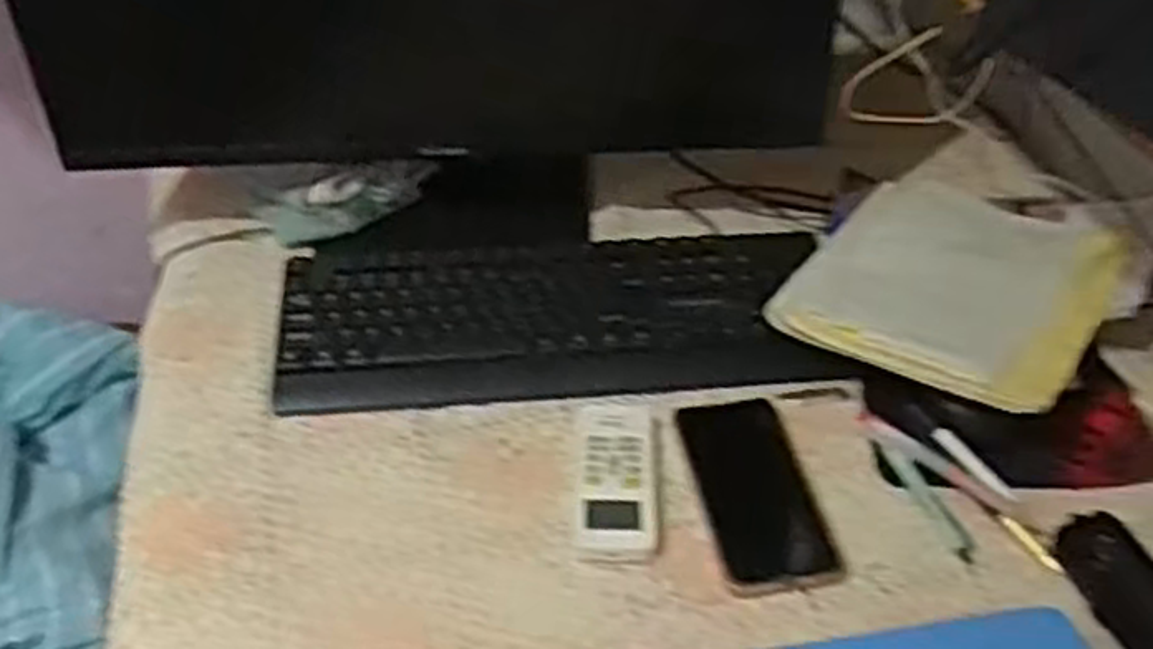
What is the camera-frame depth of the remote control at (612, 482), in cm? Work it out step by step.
Opposite edges: (617, 404), (617, 561)
True size across the line of sight ≈ 10.6 cm
Apparent size = 561 - 404 = 157 px
Focal length ≈ 1180 px
Depth = focal length × true size / apparent size = 1180 × 10.6 / 157 = 79.7 cm
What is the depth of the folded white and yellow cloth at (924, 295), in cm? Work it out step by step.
Opposite edges: (825, 237), (1096, 333)
True size across the line of sight ≈ 21.5 cm
Apparent size = √((1096 - 825)² + (333 - 237)²) = 288 px
Depth = focal length × true size / apparent size = 1180 × 21.5 / 288 = 88.1 cm
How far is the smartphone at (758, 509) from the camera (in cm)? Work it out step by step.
Opposite edges: (728, 402), (791, 589)
True size across the line of sight ≈ 13.1 cm
Apparent size = √((791 - 728)² + (589 - 402)²) = 197 px
Depth = focal length × true size / apparent size = 1180 × 13.1 / 197 = 78.5 cm
